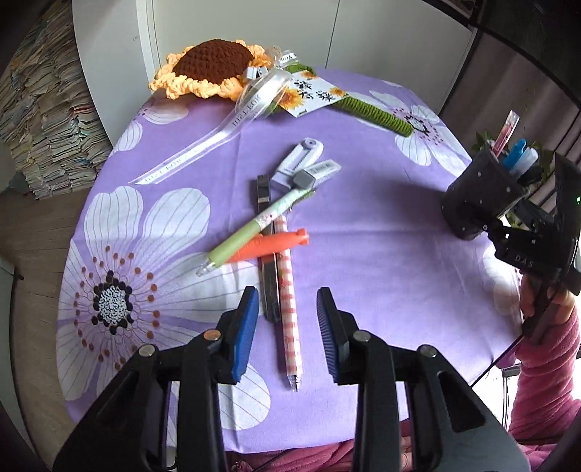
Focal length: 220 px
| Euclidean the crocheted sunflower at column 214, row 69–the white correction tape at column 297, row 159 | 20.0 centimeters. |
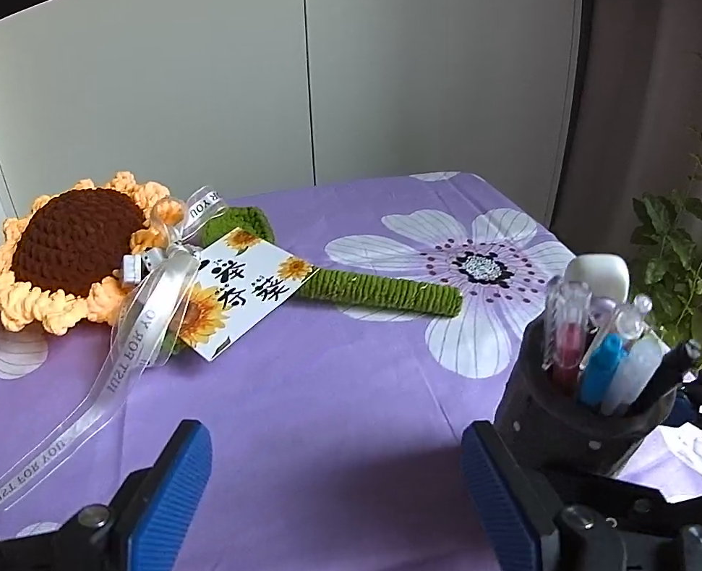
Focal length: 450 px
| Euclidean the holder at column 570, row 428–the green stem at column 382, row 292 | 20.0 centimeters. |
